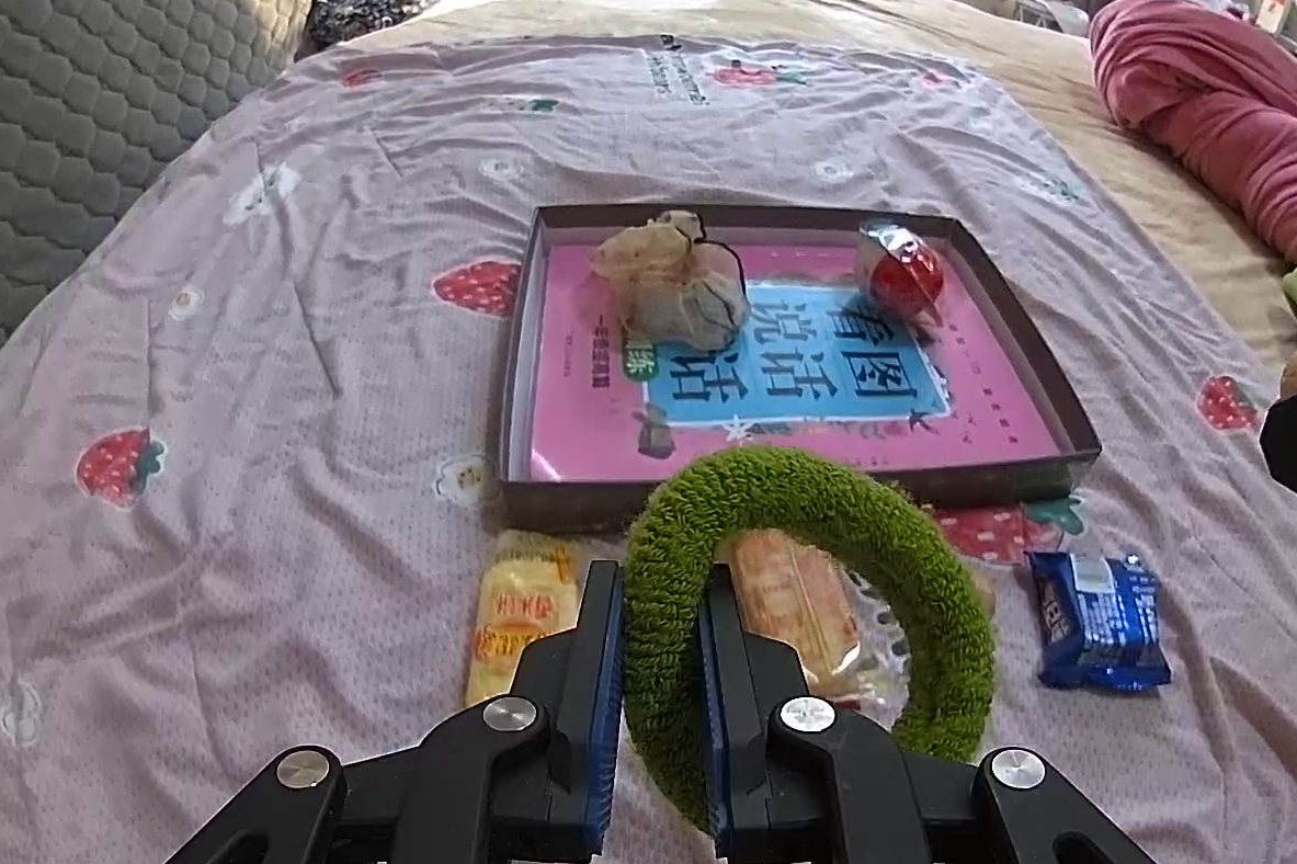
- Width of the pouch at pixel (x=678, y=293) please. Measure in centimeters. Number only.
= 8.1
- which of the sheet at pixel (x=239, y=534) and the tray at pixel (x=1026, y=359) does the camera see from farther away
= tray
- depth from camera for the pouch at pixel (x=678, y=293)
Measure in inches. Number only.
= 14.7
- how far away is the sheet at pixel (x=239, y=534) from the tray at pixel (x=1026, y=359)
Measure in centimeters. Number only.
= 44.5
